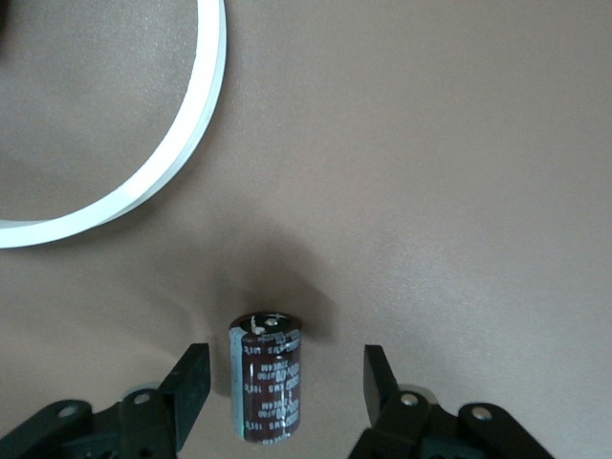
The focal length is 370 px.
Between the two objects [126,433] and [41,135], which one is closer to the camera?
[126,433]

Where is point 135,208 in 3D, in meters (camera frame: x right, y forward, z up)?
(-0.073, 0.155, 0.010)

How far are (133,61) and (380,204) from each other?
0.118m

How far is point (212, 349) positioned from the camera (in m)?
0.169

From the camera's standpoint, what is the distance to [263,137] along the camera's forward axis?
157 millimetres

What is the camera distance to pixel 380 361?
0.141 m

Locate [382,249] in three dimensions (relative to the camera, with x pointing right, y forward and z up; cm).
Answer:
(3.4, 17.2, -0.7)

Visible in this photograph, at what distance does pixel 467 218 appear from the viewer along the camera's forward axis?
0.175 metres

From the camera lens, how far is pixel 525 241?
0.181 m

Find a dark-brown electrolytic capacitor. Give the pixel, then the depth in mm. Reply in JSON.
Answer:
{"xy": [266, 378], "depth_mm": 147}

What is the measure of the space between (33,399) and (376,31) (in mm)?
218

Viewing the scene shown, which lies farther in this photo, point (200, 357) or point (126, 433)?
point (200, 357)

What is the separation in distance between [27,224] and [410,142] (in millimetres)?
158

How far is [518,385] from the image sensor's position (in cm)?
19.4

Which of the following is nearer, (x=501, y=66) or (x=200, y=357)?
(x=200, y=357)

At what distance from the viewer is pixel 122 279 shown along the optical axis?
15.9cm

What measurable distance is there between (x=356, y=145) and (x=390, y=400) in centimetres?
10.3

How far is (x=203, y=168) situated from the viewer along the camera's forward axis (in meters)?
0.156
